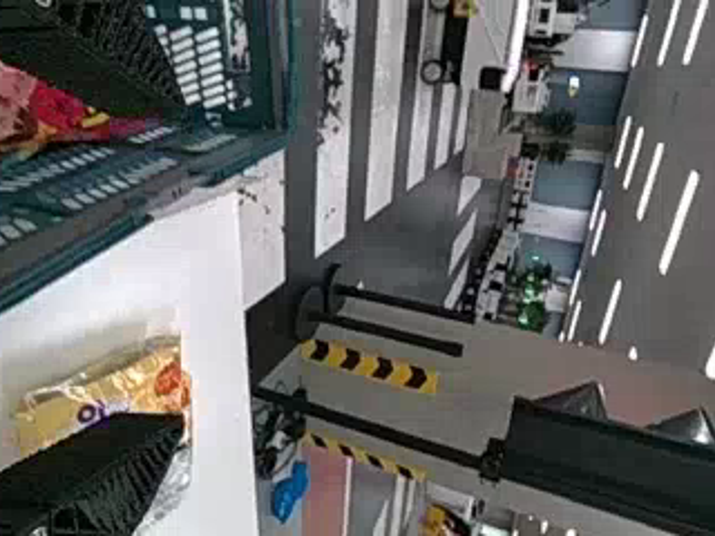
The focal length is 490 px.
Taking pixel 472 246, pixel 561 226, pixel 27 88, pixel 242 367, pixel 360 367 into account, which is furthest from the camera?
pixel 561 226

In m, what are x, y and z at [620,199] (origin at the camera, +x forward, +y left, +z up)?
(9.821, -5.419, 1.410)

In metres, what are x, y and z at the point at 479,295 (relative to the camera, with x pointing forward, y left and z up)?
(9.470, -2.392, -0.548)

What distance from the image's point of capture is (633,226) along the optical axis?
8.036m

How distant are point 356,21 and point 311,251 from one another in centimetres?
124.7

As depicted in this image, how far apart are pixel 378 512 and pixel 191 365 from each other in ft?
19.740

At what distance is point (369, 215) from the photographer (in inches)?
133.99

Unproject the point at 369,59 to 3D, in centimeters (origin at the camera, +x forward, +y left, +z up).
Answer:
(282.0, -7.3, 122.4)

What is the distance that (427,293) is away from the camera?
6.048 meters

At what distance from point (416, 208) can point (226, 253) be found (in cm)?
409.9

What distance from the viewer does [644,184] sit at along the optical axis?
7831 mm

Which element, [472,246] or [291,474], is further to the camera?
[472,246]

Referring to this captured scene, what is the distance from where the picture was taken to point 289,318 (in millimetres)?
2572

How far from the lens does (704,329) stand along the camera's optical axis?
4.153 meters

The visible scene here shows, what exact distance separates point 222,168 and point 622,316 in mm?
8292

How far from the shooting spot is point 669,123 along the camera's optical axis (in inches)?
282.35

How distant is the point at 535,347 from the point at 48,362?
2820 millimetres

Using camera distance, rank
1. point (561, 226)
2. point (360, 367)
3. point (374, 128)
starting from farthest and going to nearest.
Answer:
point (561, 226), point (374, 128), point (360, 367)

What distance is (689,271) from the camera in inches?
192.82

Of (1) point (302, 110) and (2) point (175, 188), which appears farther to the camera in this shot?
(1) point (302, 110)

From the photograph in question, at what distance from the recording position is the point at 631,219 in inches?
331.58

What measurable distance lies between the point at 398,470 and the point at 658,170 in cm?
668.8

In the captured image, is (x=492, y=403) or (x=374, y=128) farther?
(x=374, y=128)
